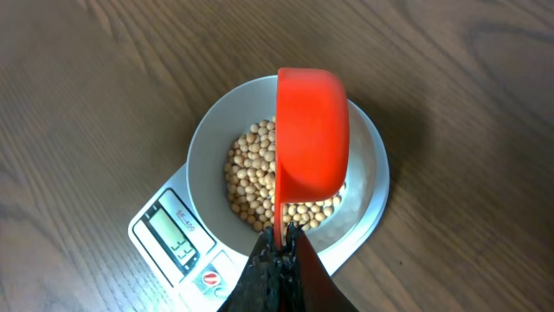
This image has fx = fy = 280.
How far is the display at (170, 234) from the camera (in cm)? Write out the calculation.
Real span ≈ 5.1 cm
Edges: (154, 213), (189, 258)
Span in pixels = sqrt((189 - 154)^2 + (258 - 213)^2) = 57 px
Distance = focal length * real span / span in pixels = 280 * 5.1 / 57 = 25.1 cm
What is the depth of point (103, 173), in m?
0.289
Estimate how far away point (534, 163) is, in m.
0.228
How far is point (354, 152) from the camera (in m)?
0.190
